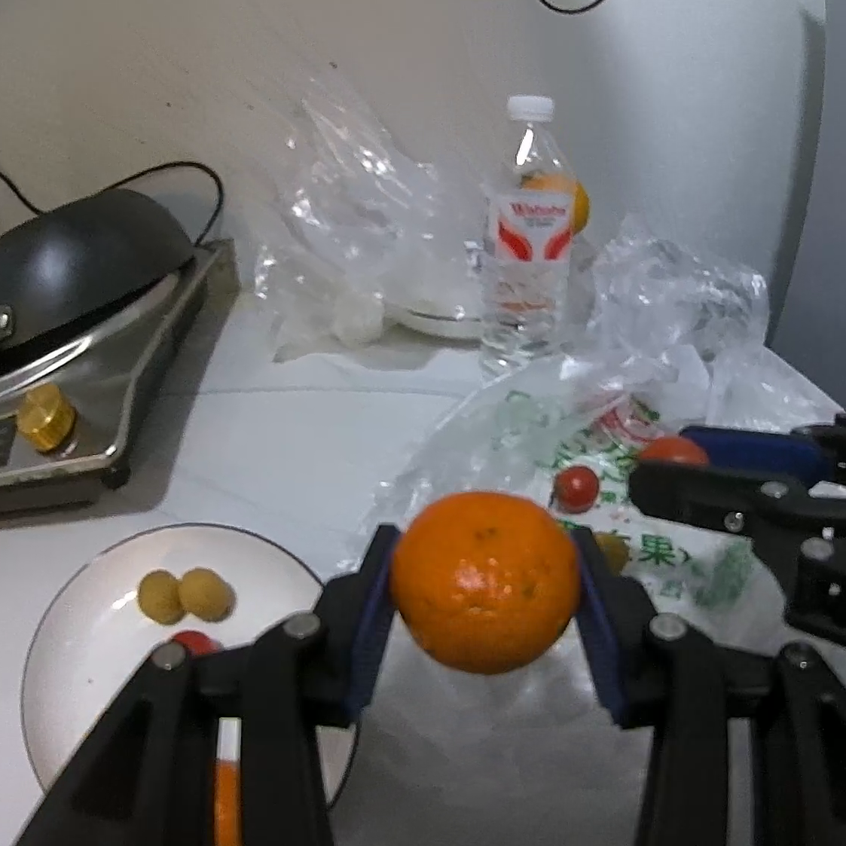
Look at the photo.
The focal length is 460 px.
Between the red cherry tomato near column 578, row 486 and the orange fruit near column 486, row 581, the nearer to the camera turns out to be the orange fruit.
To grasp the red cherry tomato near column 578, row 486, the gripper must open about 3cm.
